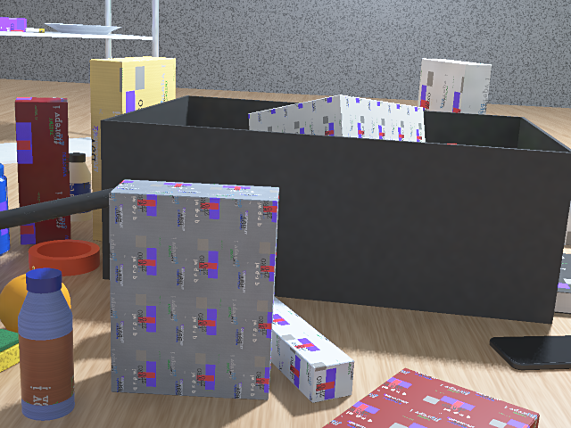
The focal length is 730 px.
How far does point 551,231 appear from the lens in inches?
35.48

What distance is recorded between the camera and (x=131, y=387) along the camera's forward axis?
0.70 metres

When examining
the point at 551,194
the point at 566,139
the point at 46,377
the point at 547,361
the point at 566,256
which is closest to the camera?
the point at 46,377

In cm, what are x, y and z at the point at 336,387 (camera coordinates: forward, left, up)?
(71.1, -5.0, -16.9)

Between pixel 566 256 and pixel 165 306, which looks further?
pixel 566 256

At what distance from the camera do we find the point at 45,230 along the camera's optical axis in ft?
3.77

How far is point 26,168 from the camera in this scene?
43.92 inches

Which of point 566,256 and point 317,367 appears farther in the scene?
point 566,256

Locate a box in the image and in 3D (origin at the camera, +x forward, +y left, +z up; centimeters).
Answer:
[43,163], at (112.1, 37.2, 7.7)

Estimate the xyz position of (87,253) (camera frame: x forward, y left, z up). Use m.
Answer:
(1.039, 0.281, -0.057)

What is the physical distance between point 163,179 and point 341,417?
44.0 centimetres

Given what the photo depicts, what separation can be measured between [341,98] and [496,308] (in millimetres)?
342

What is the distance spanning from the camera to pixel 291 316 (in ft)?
2.66

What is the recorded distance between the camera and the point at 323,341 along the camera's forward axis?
2.472ft

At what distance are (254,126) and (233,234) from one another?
1.463ft

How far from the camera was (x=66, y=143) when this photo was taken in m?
1.12

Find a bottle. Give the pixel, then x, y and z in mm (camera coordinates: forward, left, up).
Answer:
(45,348), at (633, 208, -116)

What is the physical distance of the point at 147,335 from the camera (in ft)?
2.26

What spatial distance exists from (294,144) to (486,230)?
0.865 feet
